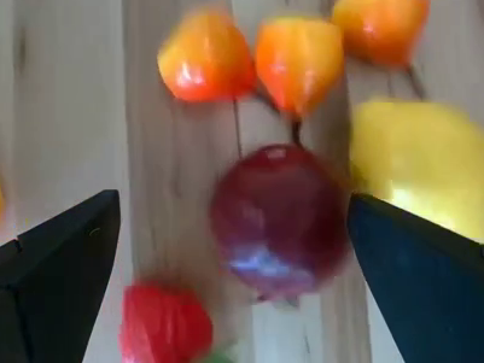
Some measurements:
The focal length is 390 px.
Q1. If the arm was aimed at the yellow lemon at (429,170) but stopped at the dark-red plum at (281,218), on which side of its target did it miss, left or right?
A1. left

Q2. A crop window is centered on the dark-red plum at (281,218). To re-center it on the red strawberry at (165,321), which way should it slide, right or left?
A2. left

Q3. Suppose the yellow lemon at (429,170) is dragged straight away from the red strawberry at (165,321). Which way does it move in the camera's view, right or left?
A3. right

